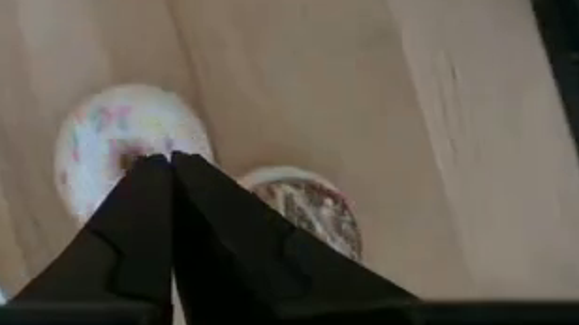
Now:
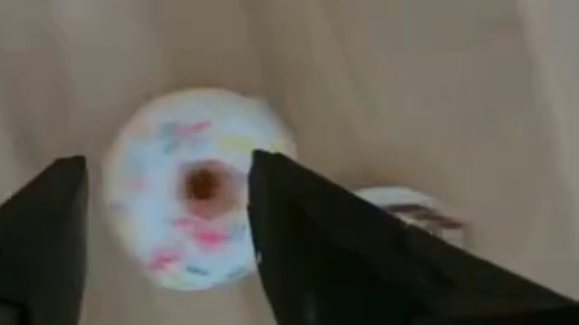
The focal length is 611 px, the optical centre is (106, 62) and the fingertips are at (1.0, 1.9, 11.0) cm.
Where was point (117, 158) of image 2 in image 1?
[63, 137]
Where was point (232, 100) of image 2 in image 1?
[155, 94]
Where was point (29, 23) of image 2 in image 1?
out of view
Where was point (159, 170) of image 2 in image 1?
[91, 145]
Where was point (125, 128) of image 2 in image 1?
[70, 114]
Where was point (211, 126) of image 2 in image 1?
[134, 111]
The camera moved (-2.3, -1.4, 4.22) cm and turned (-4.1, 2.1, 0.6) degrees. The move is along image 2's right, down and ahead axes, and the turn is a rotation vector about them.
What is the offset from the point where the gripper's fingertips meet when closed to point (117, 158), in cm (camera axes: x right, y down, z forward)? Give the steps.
In image 1: (63, 137)
Lens distortion: small
Corrected for the turn = (63, 137) rotated by (4.1, -2.1, -0.6) degrees = (41, 94)
Shift in x = 41 − 117 = -76 px
Pixels from centre = 41 − 106 = -65 px
Depth = (focal length × move right − pixels from centre × move ahead) / shift = (611 × (-2.3) − (-65) × 4.22) / (-76) = (-1405.3 − (-274.3)) / (-76) = -1131 / (-76) = 14.9 cm
Right of the camera = (x − centre x) × depth / focal length = (117 − 106) × 14.9 / 611 = 0.3 cm
Down from the camera = (y − centre y) × depth / focal length = (158 − 62) × 14.9 / 611 = 2.3 cm
Offset = (right, down, depth) − fingertips = (0.3, 2.3, 14.9) − (1.0, 1.9, 11.0) = (-0.7, 0.4, 3.9) cm
Would the fingertips close on that exact spot? no
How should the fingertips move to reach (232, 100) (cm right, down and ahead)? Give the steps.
In image 1: (155, 94)
Lens distortion: small
Corrected for the turn = (155, 94) rotated by (4.1, -2.1, -0.6) degrees = (133, 50)
Shift in x = 133 − 232 = -99 px
Pixels from centre = 133 − 106 = 27 px
Depth = (focal length × move right − pixels from centre × move ahead) / shift = (611 × (-2.3) − 27 × 4.22) / (-99) = (-1405.3 − 113.94) / (-99) = -1519.24 / (-99) = 15.3 cm
Right of the camera = (x − centre x) × depth / focal length = (232 − 106) × 15.3 / 611 = 3.2 cm
Down from the camera = (y − centre y) × depth / focal length = (100 − 62) × 15.3 / 611 = 1.0 cm
Offset = (right, down, depth) − fingertips = (3.2, 1.0, 15.3) − (1.0, 1.9, 11.0) = (2.2, -0.9, 4.3) cm
Would the fingertips close on that exact spot? no
